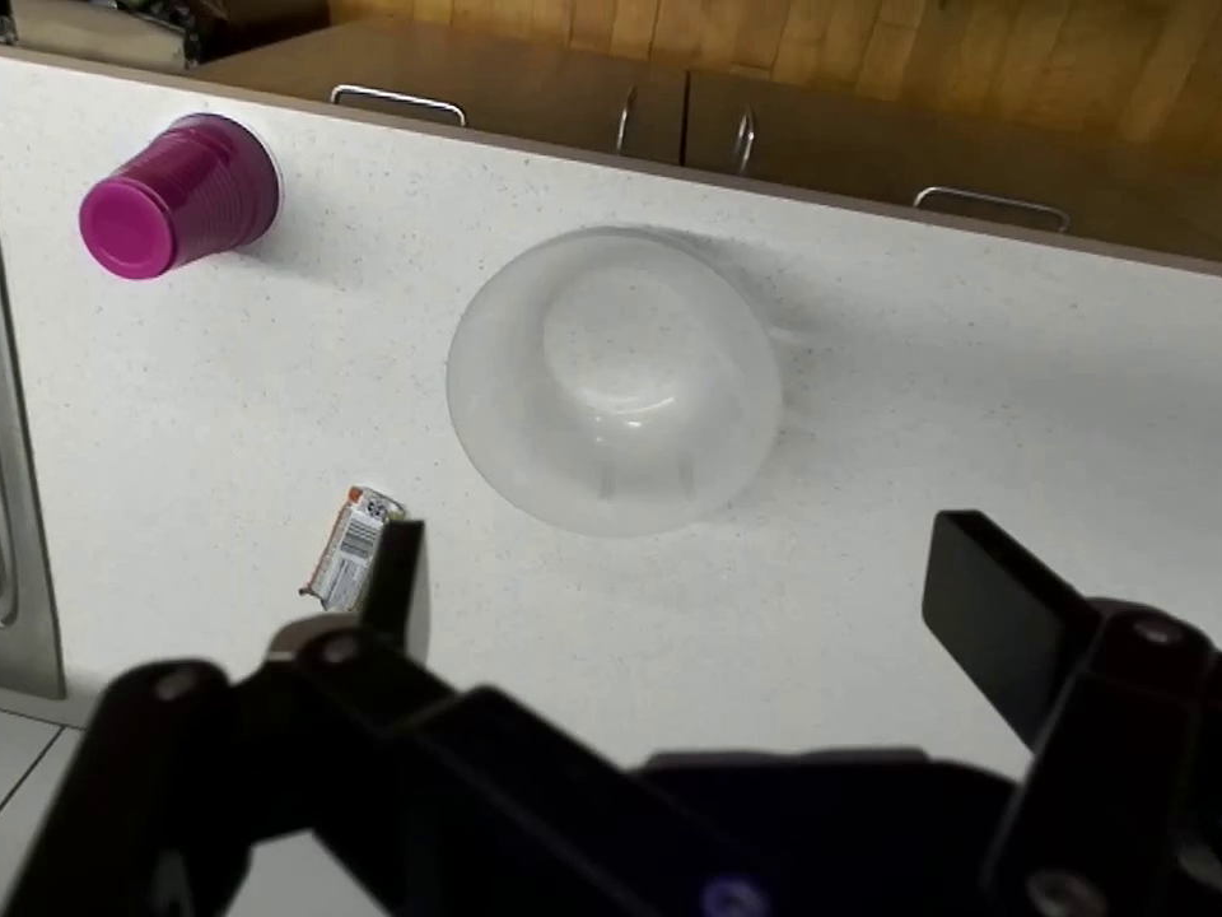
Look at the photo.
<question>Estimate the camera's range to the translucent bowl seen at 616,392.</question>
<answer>about 0.646m</answer>
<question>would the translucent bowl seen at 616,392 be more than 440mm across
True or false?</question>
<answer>false</answer>
